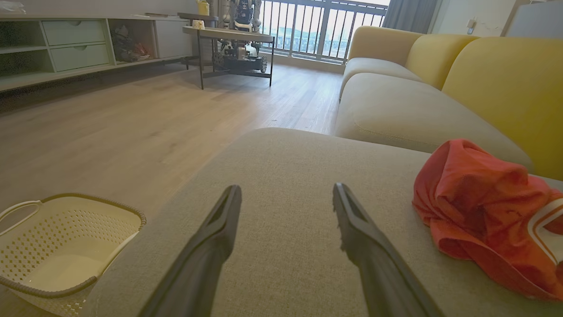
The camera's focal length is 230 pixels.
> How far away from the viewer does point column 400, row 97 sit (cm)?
95.5 cm from the camera.
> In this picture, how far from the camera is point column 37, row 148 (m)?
It's 0.971 m away.
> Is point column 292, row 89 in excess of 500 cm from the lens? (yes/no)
no
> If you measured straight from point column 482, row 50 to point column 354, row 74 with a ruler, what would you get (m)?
Estimated: 0.716 m.
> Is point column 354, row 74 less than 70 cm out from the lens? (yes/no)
no
